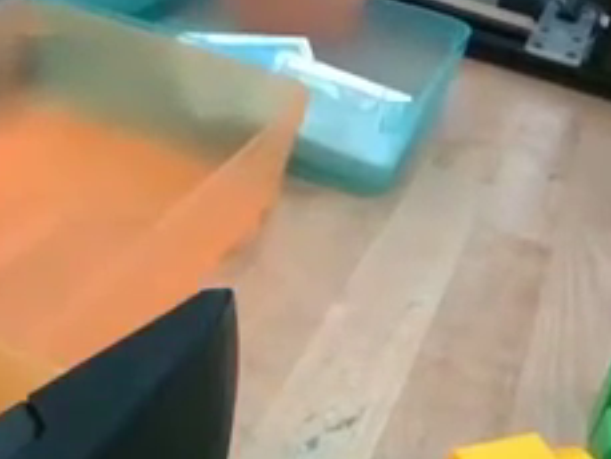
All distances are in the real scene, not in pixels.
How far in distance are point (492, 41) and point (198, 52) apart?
13.58 inches

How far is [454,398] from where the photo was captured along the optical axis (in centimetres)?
37.5

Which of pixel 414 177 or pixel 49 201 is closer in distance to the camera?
pixel 49 201

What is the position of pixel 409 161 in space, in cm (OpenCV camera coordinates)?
(6.8, -4.4, 55.5)

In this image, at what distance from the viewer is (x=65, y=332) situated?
0.976 ft

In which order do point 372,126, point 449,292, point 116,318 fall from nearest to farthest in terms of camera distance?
1. point 116,318
2. point 449,292
3. point 372,126

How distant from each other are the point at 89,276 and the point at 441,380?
166 millimetres

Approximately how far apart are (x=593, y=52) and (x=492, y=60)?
0.089 meters

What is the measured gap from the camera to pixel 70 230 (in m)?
0.433

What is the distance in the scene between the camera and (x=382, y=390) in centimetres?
37.1

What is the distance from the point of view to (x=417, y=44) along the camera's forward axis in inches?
24.68

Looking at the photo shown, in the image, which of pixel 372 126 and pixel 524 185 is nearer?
pixel 372 126

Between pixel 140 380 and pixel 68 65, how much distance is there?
1.557 feet

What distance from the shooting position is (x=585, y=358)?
413 millimetres

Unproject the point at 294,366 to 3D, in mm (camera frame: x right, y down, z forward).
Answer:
(-4, 58, 376)

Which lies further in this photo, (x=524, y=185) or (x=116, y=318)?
(x=524, y=185)

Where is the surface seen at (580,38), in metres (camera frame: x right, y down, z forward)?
(0.254, -0.176, 0.770)

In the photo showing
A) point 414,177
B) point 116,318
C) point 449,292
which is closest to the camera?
point 116,318

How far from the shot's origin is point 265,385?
36.3 centimetres

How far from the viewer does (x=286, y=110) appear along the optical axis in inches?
17.03

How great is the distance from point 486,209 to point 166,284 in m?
0.227

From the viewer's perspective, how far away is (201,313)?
0.099 metres

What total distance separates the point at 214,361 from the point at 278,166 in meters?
0.364
